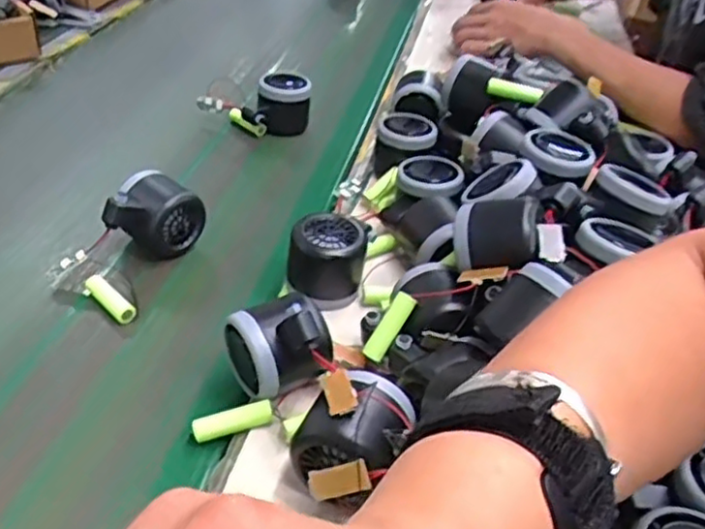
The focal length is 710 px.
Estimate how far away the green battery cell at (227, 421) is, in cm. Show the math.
Endpoints: (192, 433), (272, 409)
True size ≈ 5.1 cm
Size in the image = sqrt((272 - 192)^2 + (433 - 409)^2) = 84 px
Depth = focal length * true size / size in the image = 710 * 5.1 / 84 = 43.1 cm
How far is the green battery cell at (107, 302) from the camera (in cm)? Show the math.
Endpoints: (87, 278), (133, 320)
True size ≈ 4.6 cm
Size in the image = sqrt((133 - 87)^2 + (320 - 278)^2) = 62 px
Depth = focal length * true size / size in the image = 710 * 4.6 / 62 = 52.7 cm
